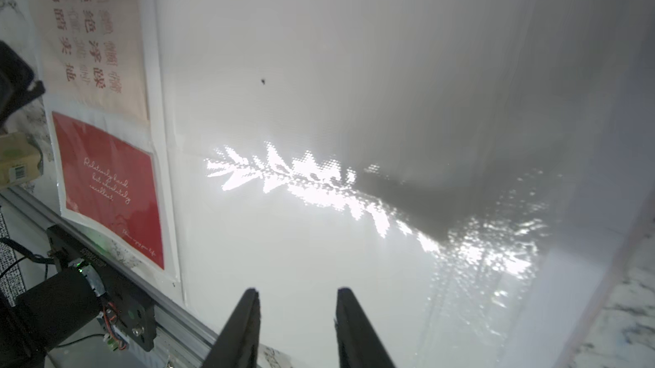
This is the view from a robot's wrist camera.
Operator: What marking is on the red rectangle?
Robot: It has a few lines of white cursive-style writing.
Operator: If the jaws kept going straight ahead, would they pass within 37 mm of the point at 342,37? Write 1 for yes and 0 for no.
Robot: 0
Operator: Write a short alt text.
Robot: Robot gripper over a shiny white sheet beside a red card with white script.
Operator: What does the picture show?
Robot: Two dark gripper fingers point at a large, glossy white sheet reflecting bright light, with a red card, a sheet of printed characters and some electronics off to the left.
